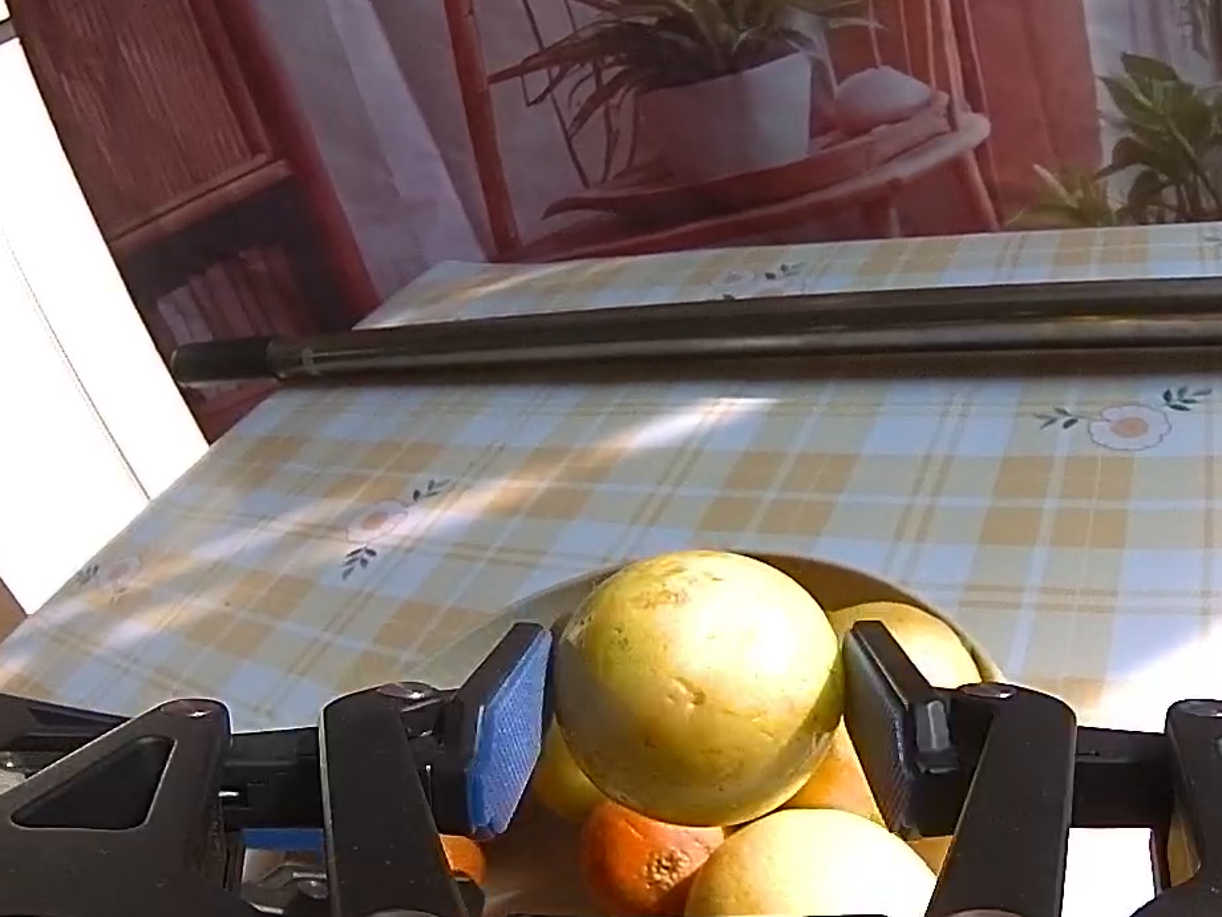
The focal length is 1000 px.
<question>I'm curious how wide the yellow-green fruit @ [695, 674] is.</question>
<answer>Roughly 39 mm</answer>
<question>please estimate depth for the yellow-green fruit @ [695, 674]</question>
<answer>Roughly 124 mm</answer>
